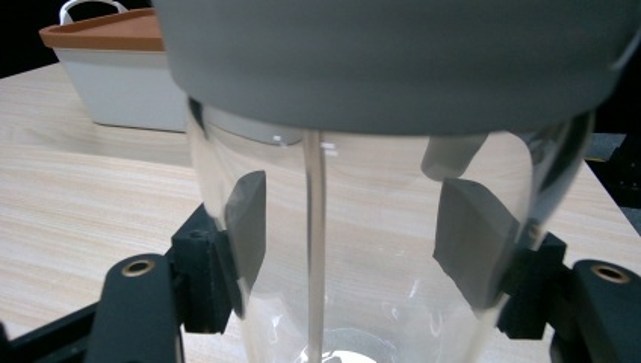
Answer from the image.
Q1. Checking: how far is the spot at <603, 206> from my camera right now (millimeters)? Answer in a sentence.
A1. Its depth is about 232 mm.

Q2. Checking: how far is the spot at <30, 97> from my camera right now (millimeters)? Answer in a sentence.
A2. Its depth is about 457 mm.

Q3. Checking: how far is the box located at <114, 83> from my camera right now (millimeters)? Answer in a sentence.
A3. Its depth is about 327 mm.

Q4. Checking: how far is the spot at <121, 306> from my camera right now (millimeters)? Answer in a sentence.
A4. Its depth is about 56 mm.

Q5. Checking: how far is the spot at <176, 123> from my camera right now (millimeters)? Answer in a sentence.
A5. Its depth is about 340 mm.

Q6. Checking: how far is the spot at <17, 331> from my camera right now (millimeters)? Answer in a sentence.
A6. Its depth is about 164 mm.

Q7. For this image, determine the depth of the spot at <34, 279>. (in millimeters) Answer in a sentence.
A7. The camera is 191 mm from the spot at <34, 279>.

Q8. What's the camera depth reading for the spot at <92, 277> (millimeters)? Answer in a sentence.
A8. The camera is 191 mm from the spot at <92, 277>.

